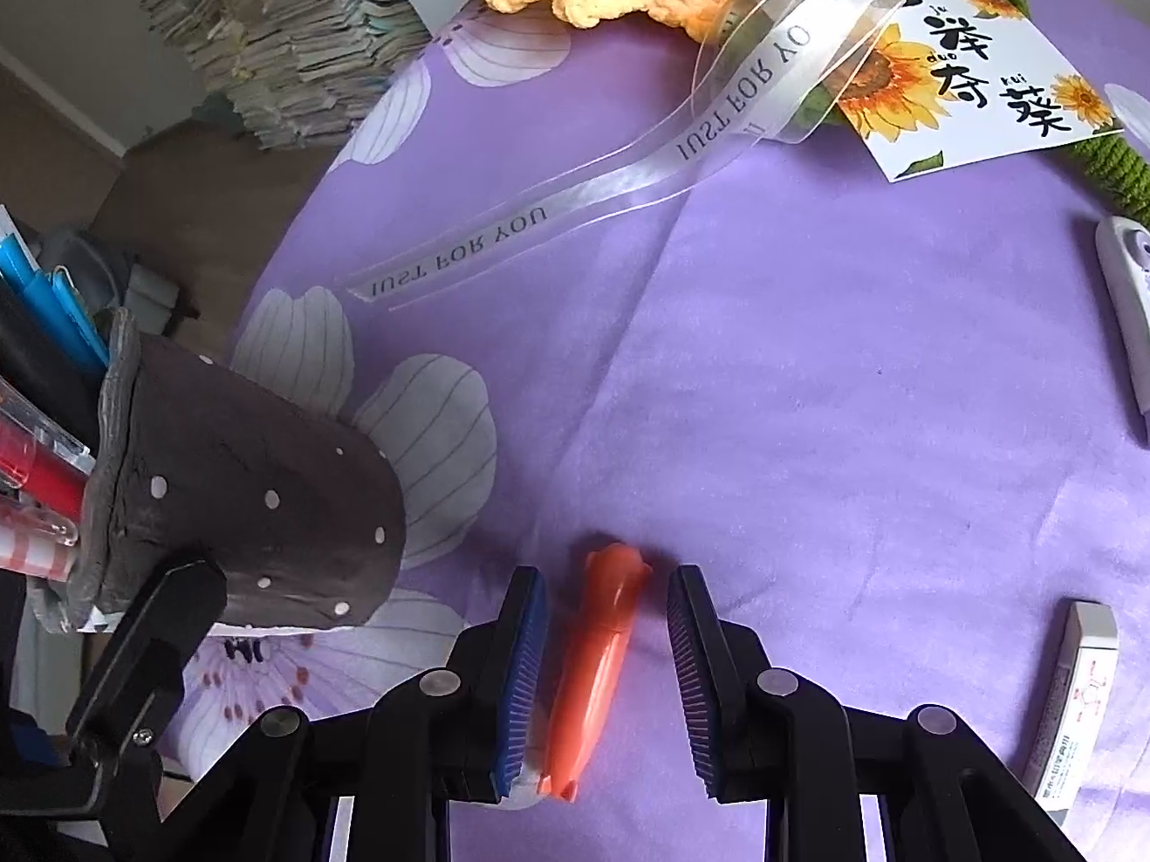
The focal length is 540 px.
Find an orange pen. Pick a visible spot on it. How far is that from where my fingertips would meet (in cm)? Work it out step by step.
Where the fingertips would meet: at (610, 590), depth ~ 12.9 cm
Orange pen: at (593, 673), depth ~ 11.8 cm
Forward = object depth - fingertip depth = 11.8 - 12.9 = -1.1 cm
Right of the fingertips ~ -0.4 cm
Down from the fingertips ~ 1.8 cm
Straight-line distance = sqrt(forward**2 + right**2 + down**2) = sqrt((-1.1)**2 + (-0.4)**2 + 1.8**2) = 2.1 cm
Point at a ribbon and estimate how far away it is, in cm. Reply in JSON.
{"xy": [610, 187], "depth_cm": 16.4}
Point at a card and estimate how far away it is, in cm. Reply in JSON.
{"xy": [985, 80], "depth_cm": 10.9}
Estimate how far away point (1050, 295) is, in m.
0.117
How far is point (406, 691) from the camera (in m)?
0.074
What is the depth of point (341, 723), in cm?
7.0
